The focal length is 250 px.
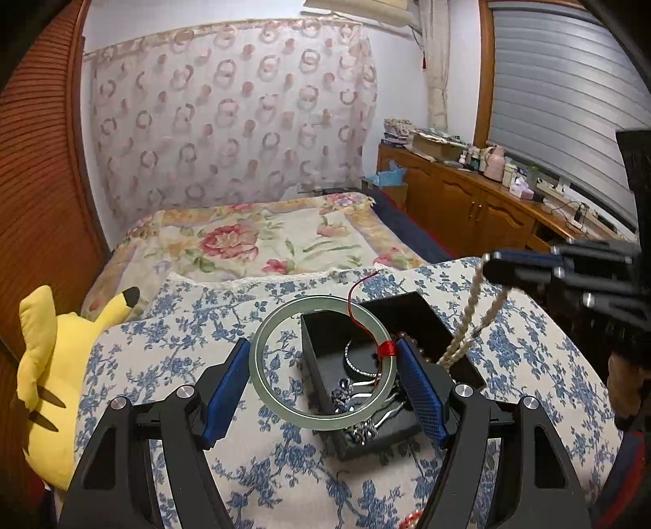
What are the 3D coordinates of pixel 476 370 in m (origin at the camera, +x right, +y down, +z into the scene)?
(0.129, 0.080, 0.175)

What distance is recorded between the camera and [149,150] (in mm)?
1349

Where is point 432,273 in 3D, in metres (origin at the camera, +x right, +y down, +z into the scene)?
(0.173, -0.005, 0.380)

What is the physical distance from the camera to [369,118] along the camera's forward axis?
71.21 inches

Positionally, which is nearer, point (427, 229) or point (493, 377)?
point (493, 377)

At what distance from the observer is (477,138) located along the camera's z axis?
1439mm

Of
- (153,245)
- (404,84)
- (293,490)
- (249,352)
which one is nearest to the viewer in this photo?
(249,352)

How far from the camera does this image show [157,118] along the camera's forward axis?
1.235 metres

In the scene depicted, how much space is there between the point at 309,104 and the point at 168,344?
1.967 m

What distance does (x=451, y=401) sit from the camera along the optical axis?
0.070 metres

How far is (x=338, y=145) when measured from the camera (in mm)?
1876

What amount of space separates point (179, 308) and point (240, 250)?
0.410 m

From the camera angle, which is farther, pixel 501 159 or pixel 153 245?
pixel 501 159

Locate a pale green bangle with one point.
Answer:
(285,407)

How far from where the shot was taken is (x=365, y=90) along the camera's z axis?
64.41 inches

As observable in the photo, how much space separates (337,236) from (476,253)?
0.931 meters

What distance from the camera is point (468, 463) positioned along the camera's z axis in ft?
0.139

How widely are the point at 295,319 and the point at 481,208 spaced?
4.633ft
